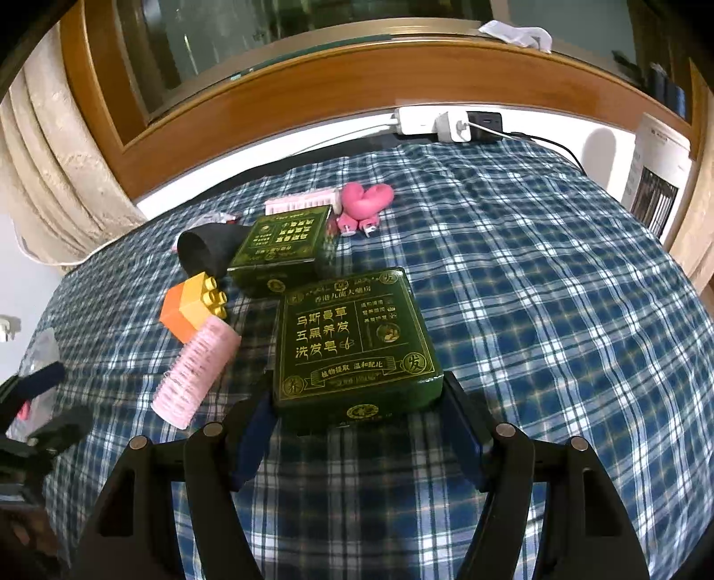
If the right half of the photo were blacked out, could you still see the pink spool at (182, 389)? yes
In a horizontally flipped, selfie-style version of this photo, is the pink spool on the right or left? right
